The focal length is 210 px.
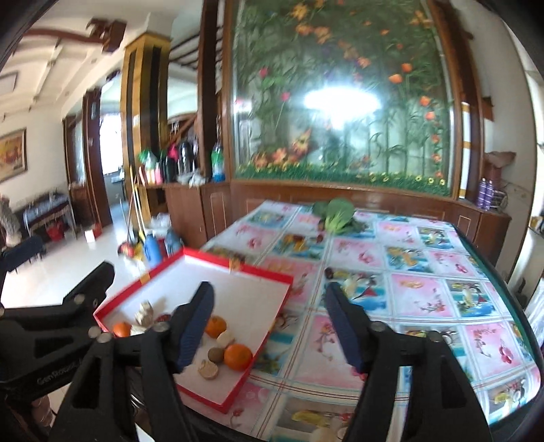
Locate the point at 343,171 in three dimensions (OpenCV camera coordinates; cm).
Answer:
(52.9, -42.2, 140.5)

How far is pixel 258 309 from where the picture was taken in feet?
1.061

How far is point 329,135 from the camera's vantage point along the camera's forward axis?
134.2 cm

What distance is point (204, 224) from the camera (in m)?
1.657

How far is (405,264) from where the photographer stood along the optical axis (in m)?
0.424

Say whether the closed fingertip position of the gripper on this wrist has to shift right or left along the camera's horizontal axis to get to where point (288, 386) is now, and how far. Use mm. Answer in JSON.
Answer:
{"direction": "right", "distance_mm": 21}

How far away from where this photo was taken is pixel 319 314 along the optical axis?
31.4cm

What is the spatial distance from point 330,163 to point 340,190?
0.743 ft

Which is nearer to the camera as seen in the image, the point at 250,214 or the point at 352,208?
the point at 352,208

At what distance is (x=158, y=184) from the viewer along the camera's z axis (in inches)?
66.20

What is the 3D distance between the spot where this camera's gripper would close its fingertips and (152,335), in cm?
7.9

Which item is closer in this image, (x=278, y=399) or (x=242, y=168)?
(x=278, y=399)

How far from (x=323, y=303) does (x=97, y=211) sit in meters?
3.771

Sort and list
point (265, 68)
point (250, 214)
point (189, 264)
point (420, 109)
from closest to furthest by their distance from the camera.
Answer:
point (189, 264) < point (250, 214) < point (420, 109) < point (265, 68)

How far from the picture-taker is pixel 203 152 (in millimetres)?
1589

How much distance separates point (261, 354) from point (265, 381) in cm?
4.4

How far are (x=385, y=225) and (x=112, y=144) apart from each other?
17.728ft

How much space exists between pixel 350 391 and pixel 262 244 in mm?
420

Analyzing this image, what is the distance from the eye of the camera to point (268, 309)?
1.068 feet

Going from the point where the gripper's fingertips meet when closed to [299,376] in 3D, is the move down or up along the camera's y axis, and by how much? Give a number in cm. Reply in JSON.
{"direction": "down", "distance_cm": 14.3}

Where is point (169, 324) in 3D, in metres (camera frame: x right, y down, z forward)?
(-0.044, 0.041, 0.077)

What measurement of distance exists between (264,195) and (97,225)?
2880 mm

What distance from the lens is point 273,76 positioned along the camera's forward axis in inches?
49.74

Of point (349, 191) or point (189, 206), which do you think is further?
point (189, 206)

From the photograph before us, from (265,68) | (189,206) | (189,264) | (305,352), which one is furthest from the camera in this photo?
(189,206)

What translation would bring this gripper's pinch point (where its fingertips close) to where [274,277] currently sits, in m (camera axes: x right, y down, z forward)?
(0.008, 0.051, 0.254)

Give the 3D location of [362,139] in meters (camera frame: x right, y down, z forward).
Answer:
(0.655, -0.638, 1.282)
